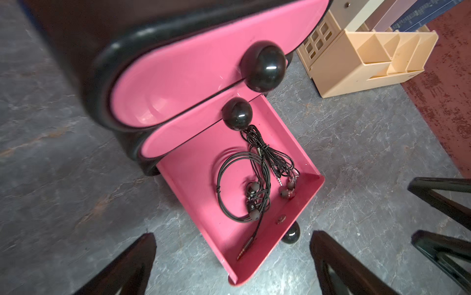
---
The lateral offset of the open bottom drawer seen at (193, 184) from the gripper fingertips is 5 cm to the left.
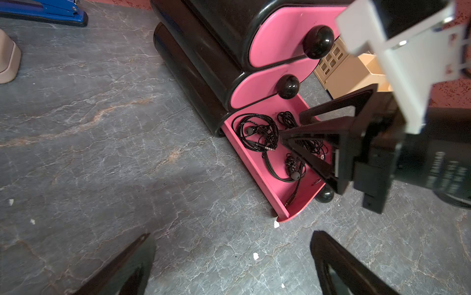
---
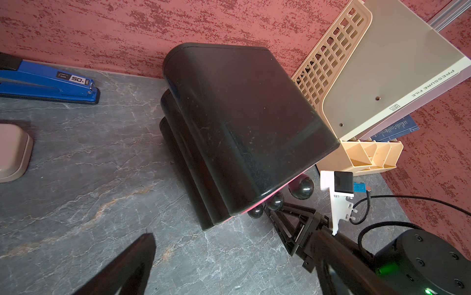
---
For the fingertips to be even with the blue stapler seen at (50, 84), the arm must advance 22 cm.
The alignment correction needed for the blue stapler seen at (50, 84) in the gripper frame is 30 cm to the left and 5 cm up.
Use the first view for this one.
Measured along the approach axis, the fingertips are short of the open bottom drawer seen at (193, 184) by 10 cm.
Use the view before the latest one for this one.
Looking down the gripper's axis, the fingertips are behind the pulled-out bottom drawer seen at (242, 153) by 14 cm.
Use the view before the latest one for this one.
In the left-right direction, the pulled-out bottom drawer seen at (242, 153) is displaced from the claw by 1 cm to the right.
